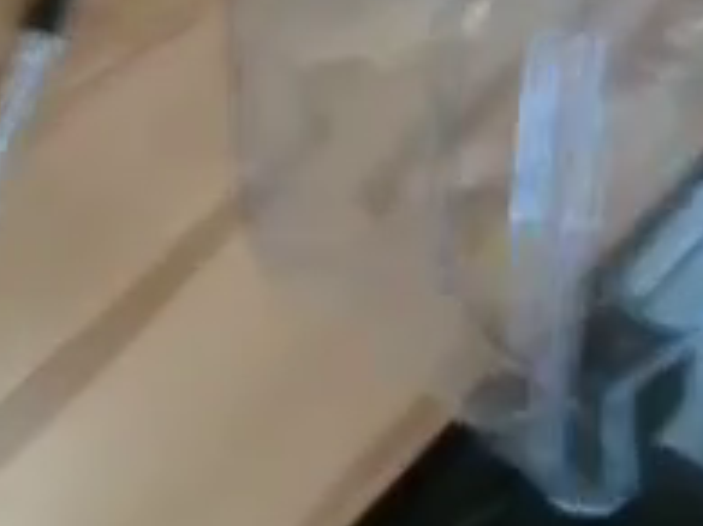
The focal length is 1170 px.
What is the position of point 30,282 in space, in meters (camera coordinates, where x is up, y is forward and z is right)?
(-0.005, 0.258, -0.069)

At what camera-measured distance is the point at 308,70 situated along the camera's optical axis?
0.953 feet

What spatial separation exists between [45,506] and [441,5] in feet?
0.53

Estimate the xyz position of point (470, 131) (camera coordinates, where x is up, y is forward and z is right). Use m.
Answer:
(0.037, 0.345, 0.035)

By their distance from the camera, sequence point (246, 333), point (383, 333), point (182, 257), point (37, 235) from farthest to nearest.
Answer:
point (383, 333) → point (246, 333) → point (182, 257) → point (37, 235)

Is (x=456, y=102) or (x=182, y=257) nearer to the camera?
(x=182, y=257)

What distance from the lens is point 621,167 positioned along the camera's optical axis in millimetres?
413

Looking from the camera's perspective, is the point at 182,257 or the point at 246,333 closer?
the point at 182,257

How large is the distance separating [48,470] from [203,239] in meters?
0.07

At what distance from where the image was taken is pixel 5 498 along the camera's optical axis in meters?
0.28

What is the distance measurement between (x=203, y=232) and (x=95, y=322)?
0.112ft

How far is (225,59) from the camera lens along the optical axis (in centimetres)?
27.1

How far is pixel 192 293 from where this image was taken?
292mm

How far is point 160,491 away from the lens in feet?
1.03

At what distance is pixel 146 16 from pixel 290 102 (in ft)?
0.16

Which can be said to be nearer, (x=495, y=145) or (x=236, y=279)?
(x=236, y=279)

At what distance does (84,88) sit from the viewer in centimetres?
24.9

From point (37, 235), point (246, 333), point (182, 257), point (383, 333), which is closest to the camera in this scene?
point (37, 235)

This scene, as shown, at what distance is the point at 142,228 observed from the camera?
27.3 centimetres

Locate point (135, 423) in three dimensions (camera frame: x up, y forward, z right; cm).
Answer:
(-4.1, 29.6, -5.5)

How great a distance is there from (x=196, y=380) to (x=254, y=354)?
0.02 meters

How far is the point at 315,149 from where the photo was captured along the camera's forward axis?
0.994ft

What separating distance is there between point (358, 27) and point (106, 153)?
0.07 m
